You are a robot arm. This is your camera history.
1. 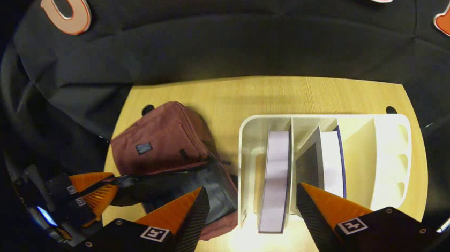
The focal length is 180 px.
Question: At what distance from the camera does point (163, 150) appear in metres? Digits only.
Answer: 0.451

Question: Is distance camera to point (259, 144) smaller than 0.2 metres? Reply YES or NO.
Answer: NO

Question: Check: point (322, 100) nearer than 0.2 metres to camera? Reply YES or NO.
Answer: NO

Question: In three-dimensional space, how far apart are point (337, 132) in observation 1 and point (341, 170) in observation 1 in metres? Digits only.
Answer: 0.058

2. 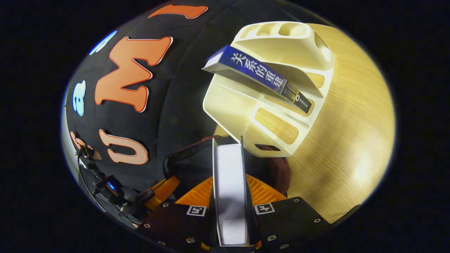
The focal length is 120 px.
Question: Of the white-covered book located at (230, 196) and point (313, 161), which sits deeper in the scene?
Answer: point (313, 161)

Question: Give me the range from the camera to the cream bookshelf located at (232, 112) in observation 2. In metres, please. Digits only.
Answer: 0.346

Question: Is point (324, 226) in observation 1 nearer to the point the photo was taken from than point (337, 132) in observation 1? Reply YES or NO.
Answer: YES

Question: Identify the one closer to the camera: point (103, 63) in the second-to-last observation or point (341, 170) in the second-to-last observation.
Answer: point (341, 170) in the second-to-last observation

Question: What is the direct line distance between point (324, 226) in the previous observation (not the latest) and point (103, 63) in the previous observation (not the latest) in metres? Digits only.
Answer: 0.638

